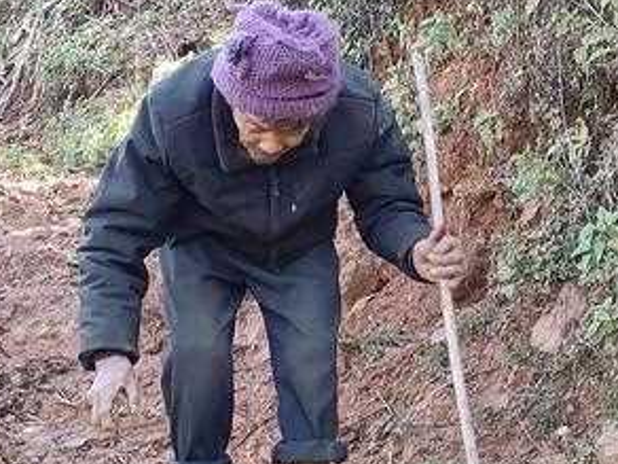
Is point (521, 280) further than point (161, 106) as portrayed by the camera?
Yes

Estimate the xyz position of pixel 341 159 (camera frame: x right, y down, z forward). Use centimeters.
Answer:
(8, -18, 338)

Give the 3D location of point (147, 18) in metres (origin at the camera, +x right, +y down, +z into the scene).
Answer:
(-1.13, -1.49, 9.49)

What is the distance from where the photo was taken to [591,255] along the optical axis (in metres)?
4.08

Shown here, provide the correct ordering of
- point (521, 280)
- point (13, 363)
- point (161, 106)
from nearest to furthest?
point (161, 106) → point (521, 280) → point (13, 363)

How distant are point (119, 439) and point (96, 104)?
4.33 m

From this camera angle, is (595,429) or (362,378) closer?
(595,429)

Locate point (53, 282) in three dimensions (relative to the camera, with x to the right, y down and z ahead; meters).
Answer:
(-1.18, 0.24, 6.30)

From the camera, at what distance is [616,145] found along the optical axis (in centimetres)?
421

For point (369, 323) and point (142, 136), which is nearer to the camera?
point (142, 136)

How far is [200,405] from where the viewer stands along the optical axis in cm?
347

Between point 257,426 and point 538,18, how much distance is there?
174 centimetres

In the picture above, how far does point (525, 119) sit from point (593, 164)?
0.42m

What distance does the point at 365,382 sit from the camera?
15.5ft

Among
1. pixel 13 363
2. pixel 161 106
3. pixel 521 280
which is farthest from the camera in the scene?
pixel 13 363

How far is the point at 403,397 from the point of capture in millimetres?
4494

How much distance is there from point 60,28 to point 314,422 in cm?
729

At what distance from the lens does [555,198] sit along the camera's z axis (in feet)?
14.5

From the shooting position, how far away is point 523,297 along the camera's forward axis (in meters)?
4.41

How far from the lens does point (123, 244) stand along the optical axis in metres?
3.34

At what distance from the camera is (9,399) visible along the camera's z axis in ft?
17.5

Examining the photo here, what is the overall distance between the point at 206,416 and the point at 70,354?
2.32 metres

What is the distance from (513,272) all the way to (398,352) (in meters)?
0.55
